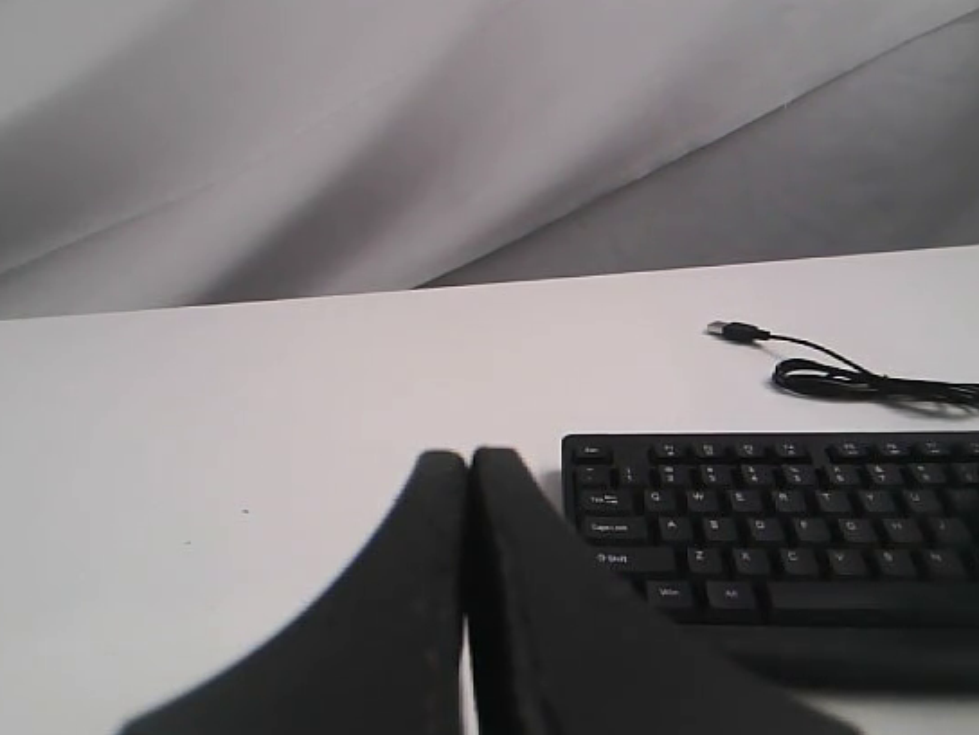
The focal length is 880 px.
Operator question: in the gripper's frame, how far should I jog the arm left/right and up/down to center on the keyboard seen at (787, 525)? Right: 5.3 inches and down: 5.6 inches
